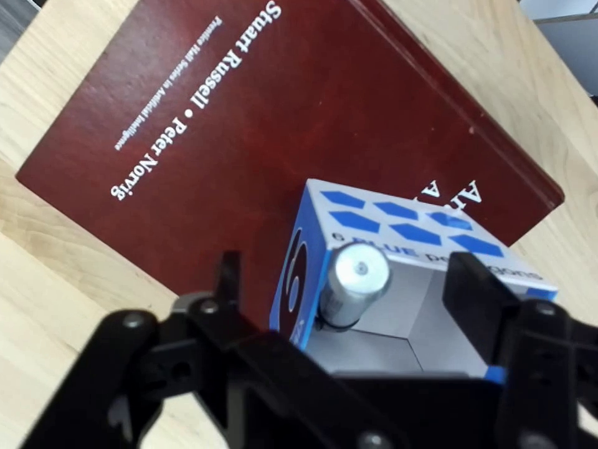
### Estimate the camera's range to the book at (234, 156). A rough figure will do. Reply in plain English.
Measured from the camera, the book at (234, 156) is 25 centimetres away.

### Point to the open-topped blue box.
(402, 218)

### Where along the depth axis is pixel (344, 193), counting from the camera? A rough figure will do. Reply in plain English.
Measured from the camera, pixel (344, 193) is 24 centimetres away.

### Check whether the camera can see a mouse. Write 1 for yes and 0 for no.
0

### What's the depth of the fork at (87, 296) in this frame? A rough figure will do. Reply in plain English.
I don't see any fork in this image.

